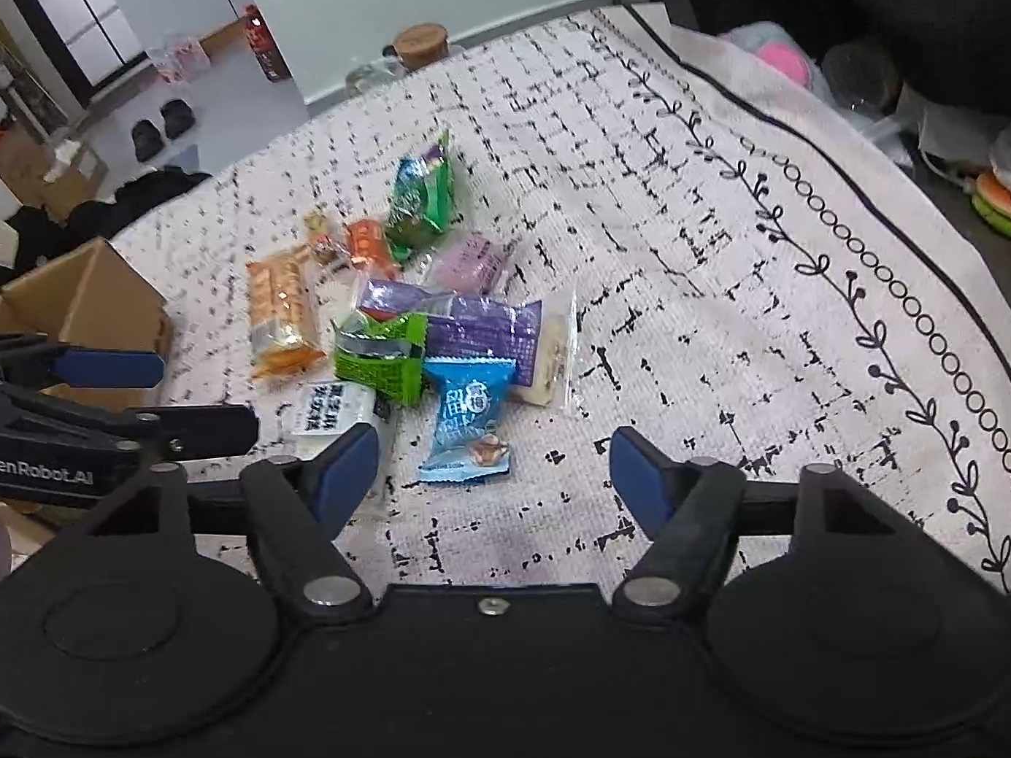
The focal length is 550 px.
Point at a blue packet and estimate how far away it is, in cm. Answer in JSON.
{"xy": [469, 449], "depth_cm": 24.3}
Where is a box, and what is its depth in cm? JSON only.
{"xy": [87, 298], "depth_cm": 28.8}
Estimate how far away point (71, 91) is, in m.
2.314
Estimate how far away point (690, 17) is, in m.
0.348
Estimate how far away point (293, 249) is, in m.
0.366
